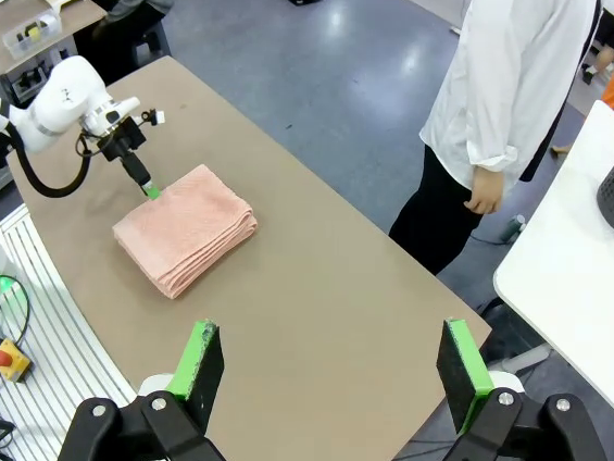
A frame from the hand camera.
Q: In this photo, does point (46, 231) lie less than 500 mm from the point the shot was taken from? Write 1 for yes and 0 for no.
A: 0
Q: closer one? point (215, 37) / point (253, 372)
A: point (253, 372)
Q: Tell which is farther away: point (368, 337) or point (295, 26).
A: point (295, 26)
